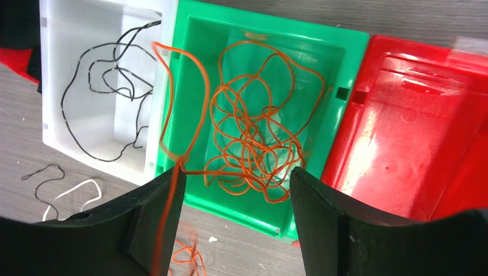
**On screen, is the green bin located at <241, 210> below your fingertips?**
Yep

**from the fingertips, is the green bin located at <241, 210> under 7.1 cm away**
Nope

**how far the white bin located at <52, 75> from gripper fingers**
18.8 cm

